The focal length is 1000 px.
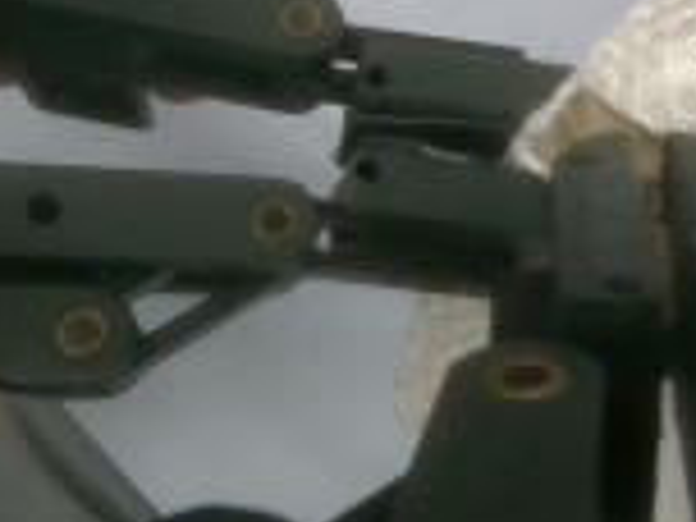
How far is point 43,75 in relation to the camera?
0.138 metres

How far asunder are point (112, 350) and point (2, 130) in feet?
0.515

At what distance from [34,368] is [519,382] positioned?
6.1cm

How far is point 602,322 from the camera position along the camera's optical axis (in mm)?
74

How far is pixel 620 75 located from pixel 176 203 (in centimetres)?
5.1

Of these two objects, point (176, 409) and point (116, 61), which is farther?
point (176, 409)

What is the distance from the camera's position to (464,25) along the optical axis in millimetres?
197

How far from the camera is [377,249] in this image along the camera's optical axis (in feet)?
0.400

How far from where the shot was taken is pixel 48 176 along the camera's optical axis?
0.116 metres

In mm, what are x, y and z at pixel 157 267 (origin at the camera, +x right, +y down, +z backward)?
(-20, 0, -117)

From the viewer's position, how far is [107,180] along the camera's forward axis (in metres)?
0.116

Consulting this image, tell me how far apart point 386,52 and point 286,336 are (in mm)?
97

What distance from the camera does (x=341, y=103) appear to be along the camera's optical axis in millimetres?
132

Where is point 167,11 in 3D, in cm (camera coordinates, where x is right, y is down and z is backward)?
(-2.1, -3.0, -12.2)

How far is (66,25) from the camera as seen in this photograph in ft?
0.406

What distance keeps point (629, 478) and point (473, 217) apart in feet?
0.155

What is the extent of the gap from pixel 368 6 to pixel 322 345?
70 mm

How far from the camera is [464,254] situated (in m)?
0.122

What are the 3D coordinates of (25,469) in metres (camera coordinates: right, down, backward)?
(-0.089, 0.058, -0.316)
